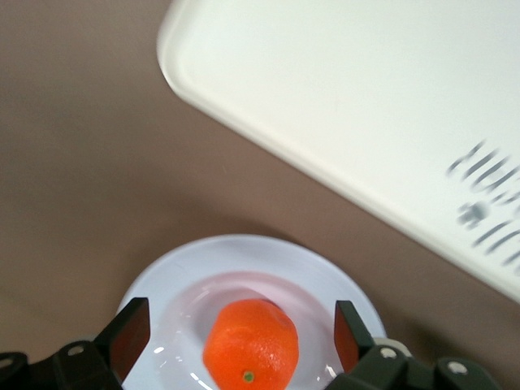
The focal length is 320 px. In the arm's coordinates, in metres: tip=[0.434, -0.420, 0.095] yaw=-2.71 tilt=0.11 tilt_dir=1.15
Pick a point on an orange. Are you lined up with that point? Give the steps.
Orange: at (249, 344)
Spot straight below the gripper: (257, 264)
Error right in the picture ~ -0.002 m
Error up in the picture ~ -0.041 m
Picture right, in the arm's axes = (cos(yaw), sin(yaw)) = (cos(-2.71), sin(-2.71)) = (-0.908, -0.418)
Picture up, in the arm's axes = (-sin(yaw), cos(yaw)) = (0.418, -0.908)
Move = error right * picture right + error up * picture up = -0.002 * (-0.908, -0.418) + (-0.041) * (0.418, -0.908) = (-0.015, 0.038) m
Goal = tip + move = (0.434, -0.420) + (-0.015, 0.038) = (0.419, -0.382) m
Distance to move = sqrt((-0.015)**2 + 0.038**2) = 0.041 m
Lined up (within 0.02 m)? 0.041 >= 0.02, so no
